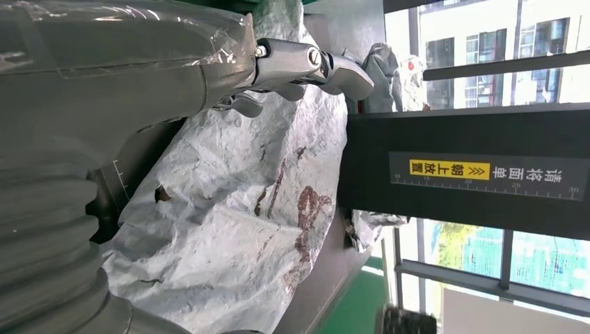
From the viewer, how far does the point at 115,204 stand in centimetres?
20.6

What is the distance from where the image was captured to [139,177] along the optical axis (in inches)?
8.66

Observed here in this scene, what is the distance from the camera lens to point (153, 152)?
0.748 ft
